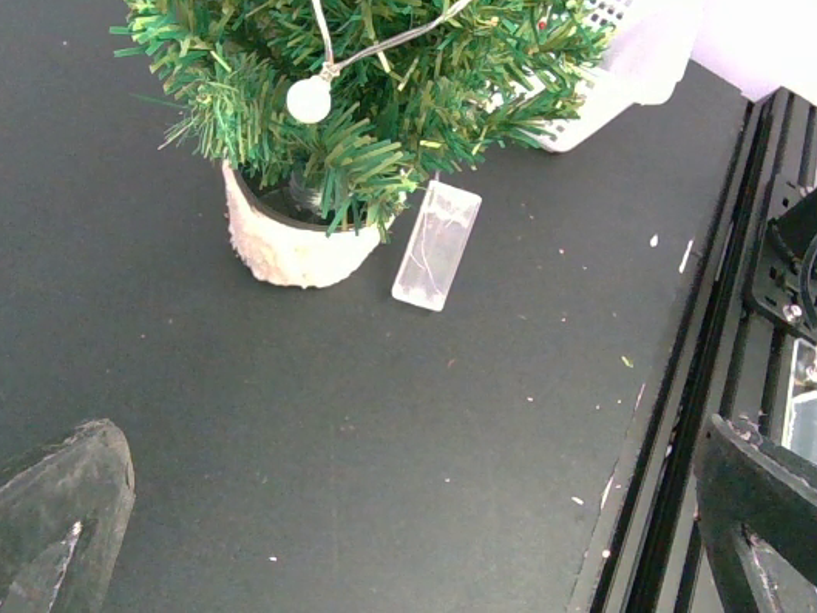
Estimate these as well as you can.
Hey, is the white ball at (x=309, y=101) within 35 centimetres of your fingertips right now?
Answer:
Yes
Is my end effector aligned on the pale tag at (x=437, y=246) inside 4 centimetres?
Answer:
No
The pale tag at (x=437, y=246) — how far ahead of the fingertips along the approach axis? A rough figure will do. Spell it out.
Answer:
Twenty-seven centimetres
